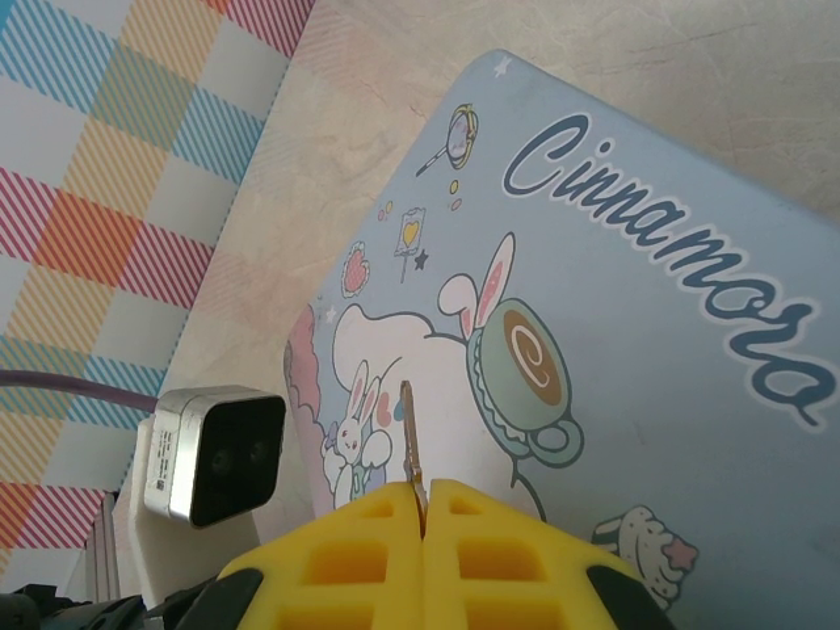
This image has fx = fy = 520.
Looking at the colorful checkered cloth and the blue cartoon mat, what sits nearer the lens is the blue cartoon mat.
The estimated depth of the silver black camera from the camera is 0.170 meters.
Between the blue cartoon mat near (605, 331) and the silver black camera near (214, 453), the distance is 0.134 meters.
